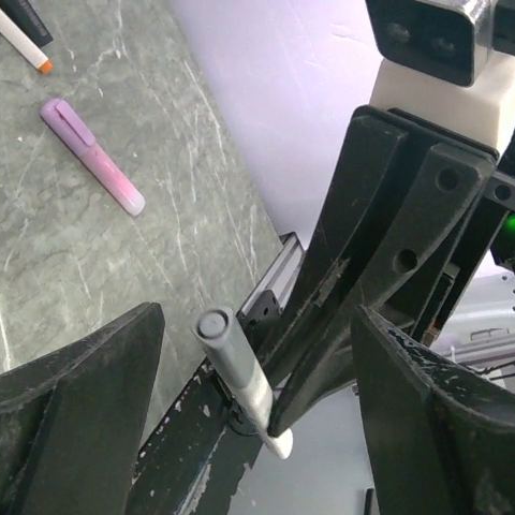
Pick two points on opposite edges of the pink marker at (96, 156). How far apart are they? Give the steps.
Actual size ≈ 11.8 cm
Edges: (46, 102), (143, 208)
Apparent size = √((143 − 46)² + (208 − 102)²) = 144 px
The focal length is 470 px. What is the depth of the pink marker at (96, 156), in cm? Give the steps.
Distance from the camera = focal length × actual size / apparent size = 470 × 11.8 / 144 = 38.5 cm
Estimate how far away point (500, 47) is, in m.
0.157
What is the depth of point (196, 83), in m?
0.652
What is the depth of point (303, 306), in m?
0.180
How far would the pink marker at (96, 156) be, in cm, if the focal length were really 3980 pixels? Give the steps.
Distance from the camera = focal length × actual size / apparent size = 3980 × 11.8 / 144 = 326.1 cm
